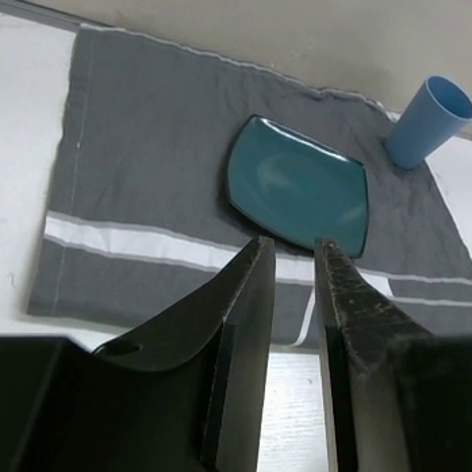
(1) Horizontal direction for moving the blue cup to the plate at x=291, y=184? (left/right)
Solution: Left.
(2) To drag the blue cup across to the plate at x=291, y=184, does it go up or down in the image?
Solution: Down.
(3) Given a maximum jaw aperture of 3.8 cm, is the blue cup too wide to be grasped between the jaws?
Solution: Yes.
